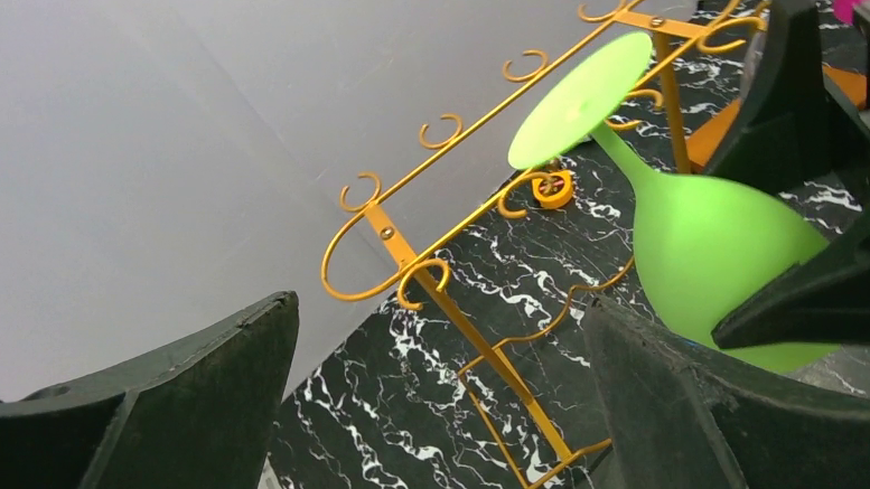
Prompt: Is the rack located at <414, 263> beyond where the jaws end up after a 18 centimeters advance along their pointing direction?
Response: No.

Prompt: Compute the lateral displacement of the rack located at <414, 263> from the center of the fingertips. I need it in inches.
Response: About 0.6 inches left.

